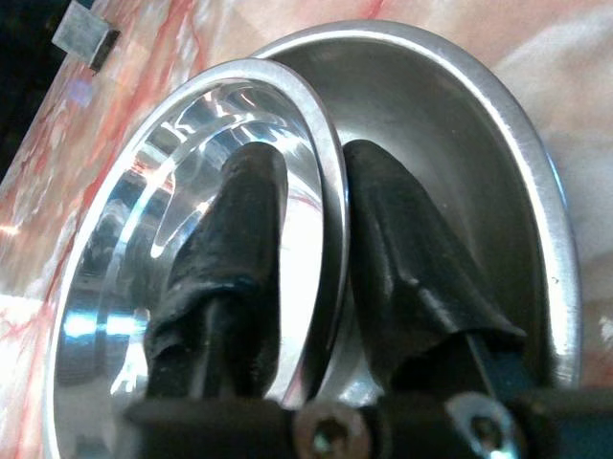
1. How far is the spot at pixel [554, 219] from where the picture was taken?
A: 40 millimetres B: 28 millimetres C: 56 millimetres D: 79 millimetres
D
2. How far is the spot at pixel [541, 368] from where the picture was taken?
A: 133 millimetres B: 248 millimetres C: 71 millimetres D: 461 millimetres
C
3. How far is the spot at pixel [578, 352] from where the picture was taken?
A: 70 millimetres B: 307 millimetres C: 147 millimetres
A
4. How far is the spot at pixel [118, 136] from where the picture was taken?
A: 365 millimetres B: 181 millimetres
A
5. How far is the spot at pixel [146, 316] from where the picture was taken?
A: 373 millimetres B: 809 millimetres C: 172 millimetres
C
